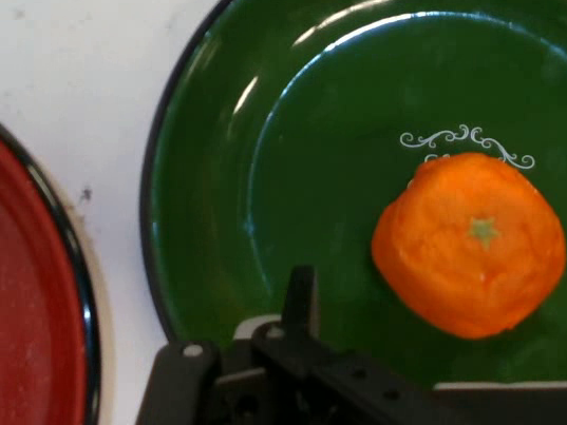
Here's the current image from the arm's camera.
camera range to the dark green plate at (317,76)	26.4 cm
gripper opening for the orange tangerine	5.8 cm
the red plate at (37,321)-the orange tangerine closer to camera	The orange tangerine
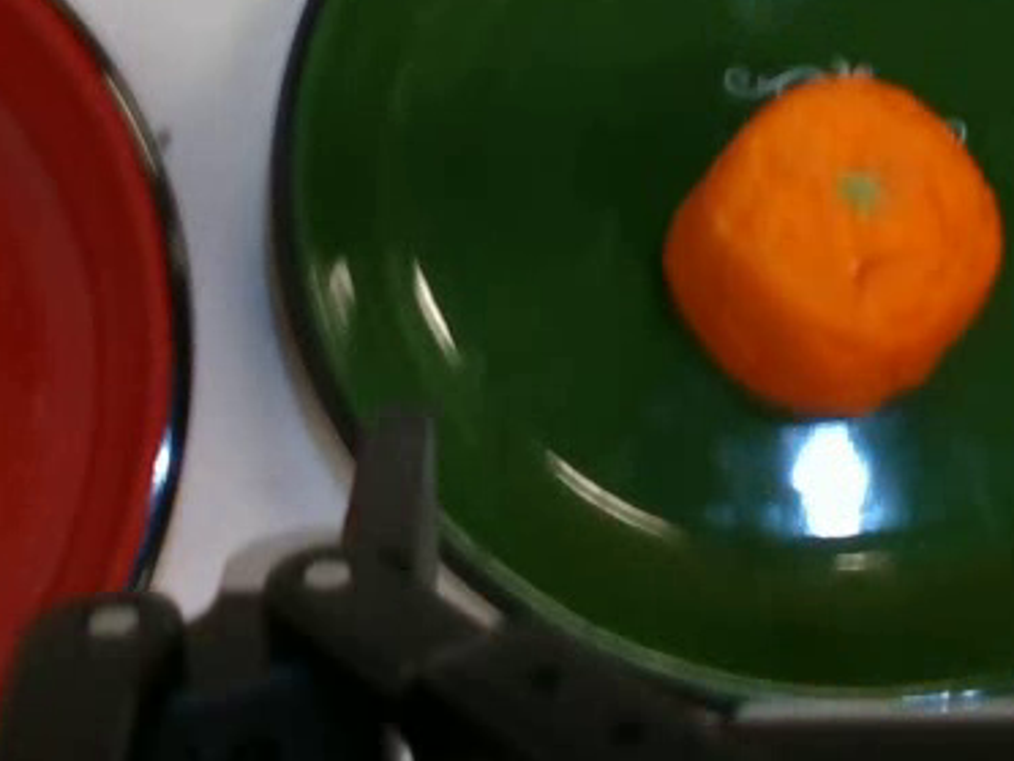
camera range to the orange	31.2 cm
gripper opening for the orange	5.7 cm
